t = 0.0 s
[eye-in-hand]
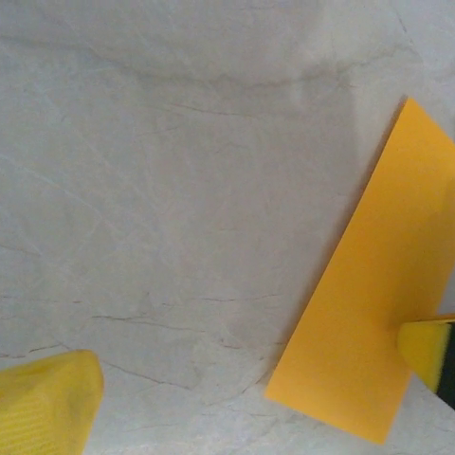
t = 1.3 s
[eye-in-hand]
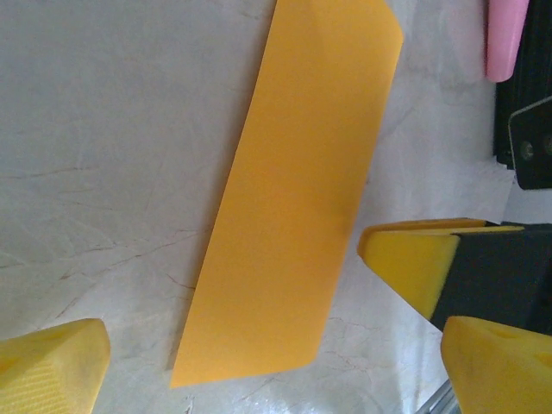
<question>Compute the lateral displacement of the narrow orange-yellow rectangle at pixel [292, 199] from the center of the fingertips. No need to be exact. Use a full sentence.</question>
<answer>Compared with the fingertips, the narrow orange-yellow rectangle at pixel [292, 199] sits off to the side by 10 millimetres to the right.</answer>
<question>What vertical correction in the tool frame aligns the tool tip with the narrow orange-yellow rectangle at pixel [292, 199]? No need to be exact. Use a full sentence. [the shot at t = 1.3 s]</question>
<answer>Aligning the fingers with the narrow orange-yellow rectangle at pixel [292, 199], as seen in the wrist camera, takes a vertical move of 2 millimetres up.</answer>
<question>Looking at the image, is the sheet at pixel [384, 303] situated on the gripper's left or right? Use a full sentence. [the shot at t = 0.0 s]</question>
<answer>Measured against the claw, the sheet at pixel [384, 303] lies right.</answer>
